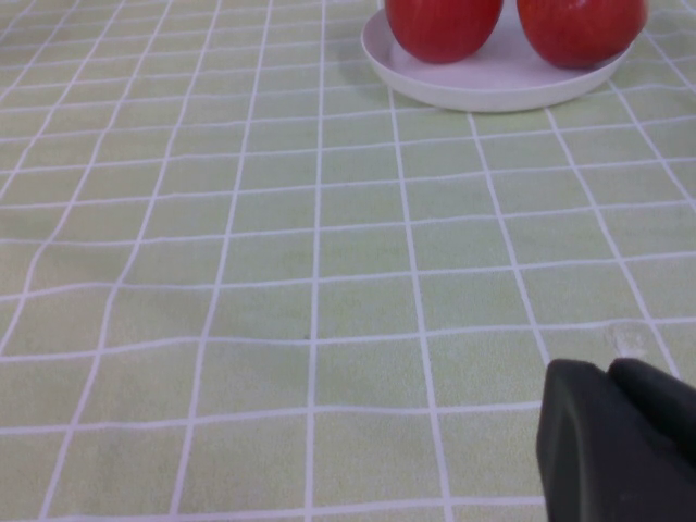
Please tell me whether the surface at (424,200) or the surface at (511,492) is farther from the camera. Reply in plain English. The surface at (424,200), by depth.
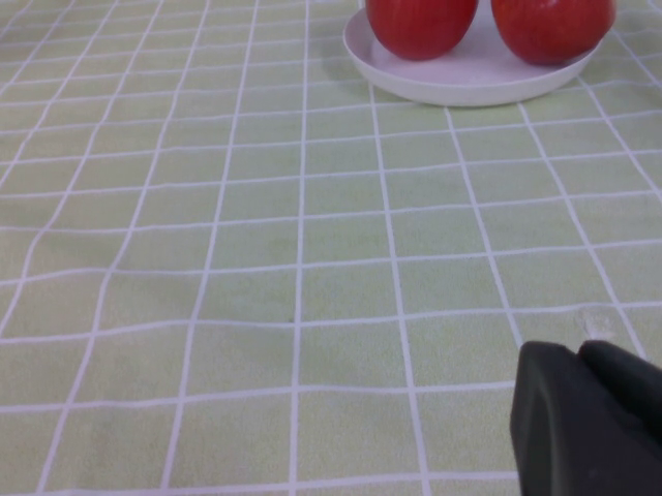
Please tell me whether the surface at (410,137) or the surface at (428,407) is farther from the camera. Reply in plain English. The surface at (410,137), by depth.
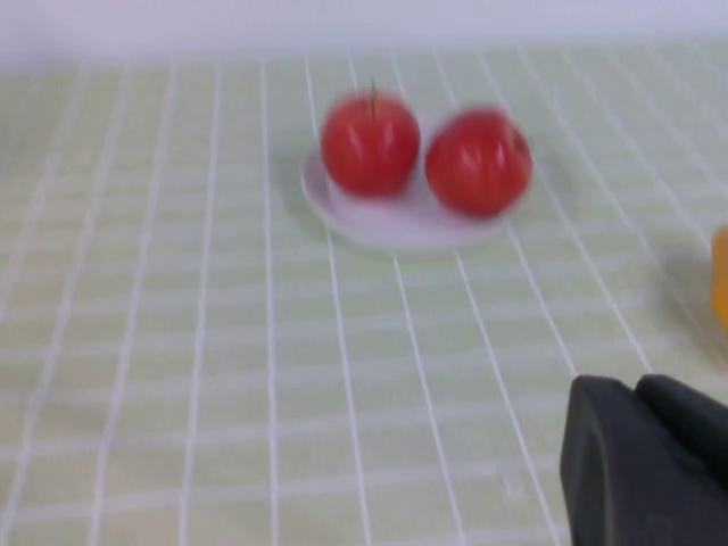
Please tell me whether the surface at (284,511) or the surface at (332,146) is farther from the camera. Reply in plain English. The surface at (332,146), by depth.
